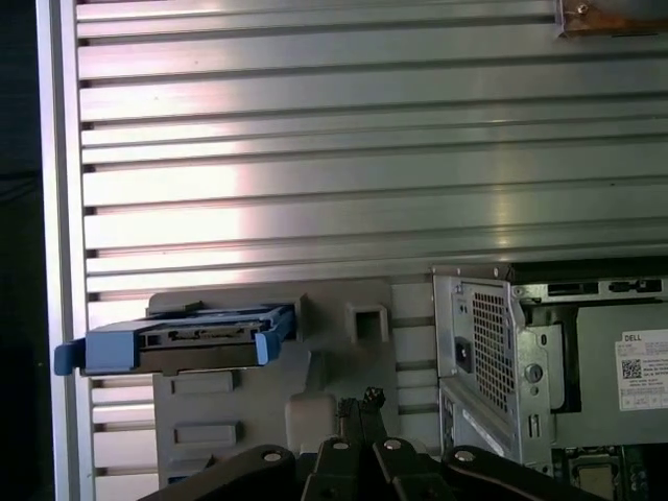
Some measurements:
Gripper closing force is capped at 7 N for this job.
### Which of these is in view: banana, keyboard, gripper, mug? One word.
gripper

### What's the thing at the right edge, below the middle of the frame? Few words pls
an open desktop computer chassis

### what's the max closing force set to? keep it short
7 N

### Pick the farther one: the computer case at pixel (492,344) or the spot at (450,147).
The spot at (450,147) is farther.

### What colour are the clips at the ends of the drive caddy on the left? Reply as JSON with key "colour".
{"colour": "blue"}

